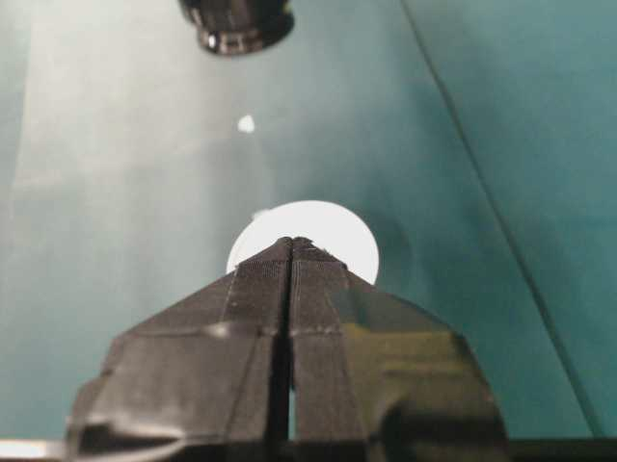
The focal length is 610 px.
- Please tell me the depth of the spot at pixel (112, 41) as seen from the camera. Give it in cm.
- Roughly 55.7 cm.
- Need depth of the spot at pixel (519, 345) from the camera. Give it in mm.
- 342 mm from the camera.
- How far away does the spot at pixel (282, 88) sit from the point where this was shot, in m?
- Roughly 0.489 m.
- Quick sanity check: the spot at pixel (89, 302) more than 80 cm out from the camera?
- no
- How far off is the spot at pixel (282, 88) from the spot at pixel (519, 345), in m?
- Looks like 0.278 m.
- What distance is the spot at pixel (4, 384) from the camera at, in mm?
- About 369 mm from the camera.
